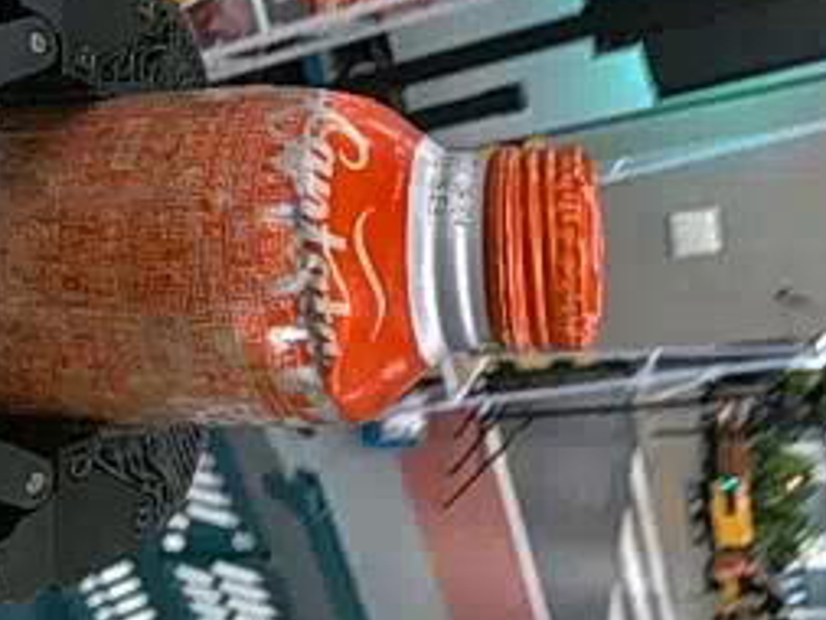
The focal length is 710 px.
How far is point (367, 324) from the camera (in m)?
0.126
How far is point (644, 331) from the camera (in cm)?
216.7
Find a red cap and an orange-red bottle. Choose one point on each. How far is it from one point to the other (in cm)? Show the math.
Red cap: at (546, 239), depth ≈ 12.6 cm
Orange-red bottle: at (220, 256), depth ≈ 11.9 cm
Offset across the image ≈ 5.6 cm
Depth offset = 12.6 − 11.9 = 0.7 cm
Total distance = √(offset across the image² + depth offset²) = √(5.6² + 0.7²) = 5.6 cm
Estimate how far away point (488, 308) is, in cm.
13.1
